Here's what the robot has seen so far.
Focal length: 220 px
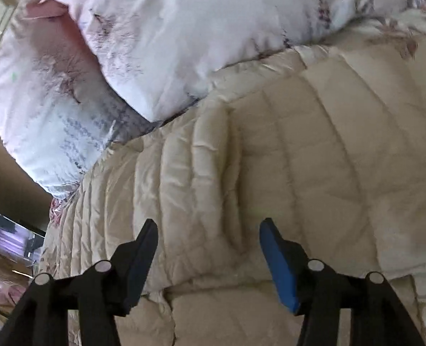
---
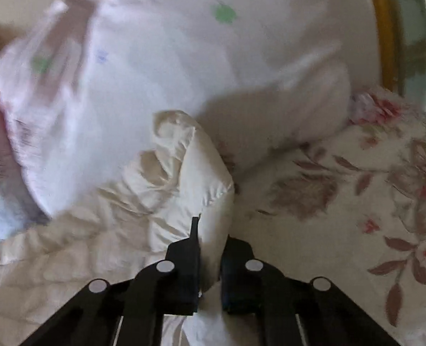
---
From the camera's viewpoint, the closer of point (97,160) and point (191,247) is point (191,247).
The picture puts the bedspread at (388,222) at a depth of 15.3 cm.
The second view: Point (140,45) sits 18.4 cm from the camera.
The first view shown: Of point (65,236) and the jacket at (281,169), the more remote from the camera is point (65,236).
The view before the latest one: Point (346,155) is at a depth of 12.8 cm.
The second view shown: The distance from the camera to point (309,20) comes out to 19.0 cm.
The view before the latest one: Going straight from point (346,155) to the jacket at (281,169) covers 4.9 cm.
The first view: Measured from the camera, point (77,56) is 28.3 cm away.
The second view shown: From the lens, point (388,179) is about 18.4 cm away.
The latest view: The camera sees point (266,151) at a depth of 25.8 cm.
